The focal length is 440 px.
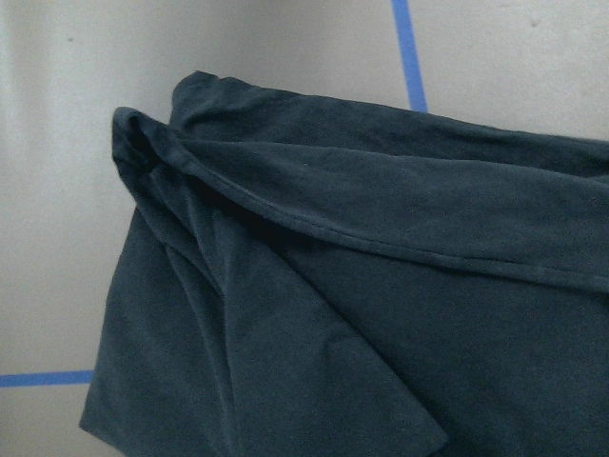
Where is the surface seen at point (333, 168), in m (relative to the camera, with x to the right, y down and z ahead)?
(0.017, -0.036, 0.270)

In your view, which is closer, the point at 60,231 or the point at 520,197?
the point at 520,197

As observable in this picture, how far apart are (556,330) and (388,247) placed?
9.6 centimetres

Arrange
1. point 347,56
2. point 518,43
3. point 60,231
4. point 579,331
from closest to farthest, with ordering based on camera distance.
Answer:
point 579,331 → point 518,43 → point 347,56 → point 60,231

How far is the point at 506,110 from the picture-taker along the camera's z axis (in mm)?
261

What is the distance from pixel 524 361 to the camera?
0.23 metres

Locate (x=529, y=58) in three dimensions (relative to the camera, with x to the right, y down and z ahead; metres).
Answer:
(0.133, -0.100, 0.260)

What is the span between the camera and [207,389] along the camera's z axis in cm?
27.1

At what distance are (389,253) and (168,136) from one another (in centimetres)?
14.9

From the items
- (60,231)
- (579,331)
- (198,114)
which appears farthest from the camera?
(60,231)

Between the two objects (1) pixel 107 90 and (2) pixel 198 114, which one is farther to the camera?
(1) pixel 107 90

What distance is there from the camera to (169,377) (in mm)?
280

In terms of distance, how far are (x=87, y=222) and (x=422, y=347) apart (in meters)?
0.27

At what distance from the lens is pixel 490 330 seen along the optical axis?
0.777 ft

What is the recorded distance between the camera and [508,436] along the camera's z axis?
0.23 m

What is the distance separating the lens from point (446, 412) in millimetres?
233

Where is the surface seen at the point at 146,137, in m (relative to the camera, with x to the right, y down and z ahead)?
(-0.100, -0.056, 0.275)

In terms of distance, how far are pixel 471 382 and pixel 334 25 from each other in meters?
0.24

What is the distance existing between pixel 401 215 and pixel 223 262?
107mm

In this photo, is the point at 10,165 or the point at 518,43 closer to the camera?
the point at 518,43

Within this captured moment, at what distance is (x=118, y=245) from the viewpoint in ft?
1.11

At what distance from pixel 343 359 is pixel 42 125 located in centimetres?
32.6

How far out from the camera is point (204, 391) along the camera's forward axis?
27.1 cm
